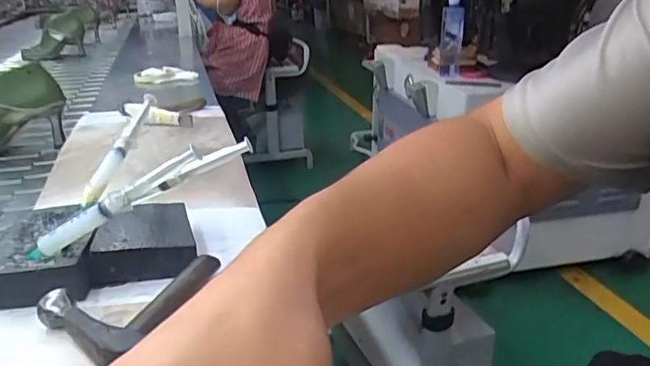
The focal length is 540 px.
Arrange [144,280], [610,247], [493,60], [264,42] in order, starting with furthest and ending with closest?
1. [264,42]
2. [610,247]
3. [493,60]
4. [144,280]

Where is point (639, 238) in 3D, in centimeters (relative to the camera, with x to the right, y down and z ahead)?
(108.1, 19.0, 186.0)

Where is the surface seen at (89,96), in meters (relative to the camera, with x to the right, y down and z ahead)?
(-0.599, -0.220, 1.375)

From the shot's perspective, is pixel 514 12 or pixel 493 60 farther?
pixel 493 60

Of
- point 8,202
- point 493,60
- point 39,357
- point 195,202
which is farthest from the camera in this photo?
point 493,60

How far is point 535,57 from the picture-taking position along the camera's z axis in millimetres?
1494

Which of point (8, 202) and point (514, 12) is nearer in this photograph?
point (8, 202)

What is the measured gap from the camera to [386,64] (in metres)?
1.980

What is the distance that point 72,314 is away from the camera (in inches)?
15.68

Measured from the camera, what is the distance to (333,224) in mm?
259

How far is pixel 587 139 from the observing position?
0.329 m

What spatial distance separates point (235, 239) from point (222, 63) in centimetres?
203.3

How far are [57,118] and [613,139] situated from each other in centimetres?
89.9

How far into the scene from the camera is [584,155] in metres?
0.333

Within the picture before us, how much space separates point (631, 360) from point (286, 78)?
2271mm

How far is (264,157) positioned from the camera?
103.24 inches

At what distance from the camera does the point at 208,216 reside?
0.595 meters

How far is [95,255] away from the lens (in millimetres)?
456

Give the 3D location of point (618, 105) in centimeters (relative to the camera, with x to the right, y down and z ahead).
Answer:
(17.2, -4.6, 31.7)

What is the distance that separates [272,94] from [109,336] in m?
2.269

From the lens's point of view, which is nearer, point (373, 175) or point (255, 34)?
point (373, 175)

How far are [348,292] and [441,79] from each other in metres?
1.460

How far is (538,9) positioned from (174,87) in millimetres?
971
